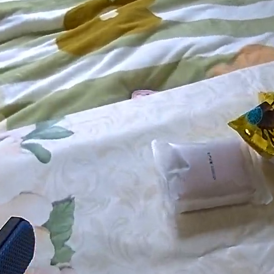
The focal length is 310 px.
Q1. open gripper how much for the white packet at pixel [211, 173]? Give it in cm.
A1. My estimate is 6.6 centimetres.

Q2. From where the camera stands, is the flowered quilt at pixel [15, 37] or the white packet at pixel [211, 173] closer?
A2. It's the white packet.

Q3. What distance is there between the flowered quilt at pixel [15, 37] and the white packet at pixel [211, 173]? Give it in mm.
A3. Straight line: 676 millimetres.

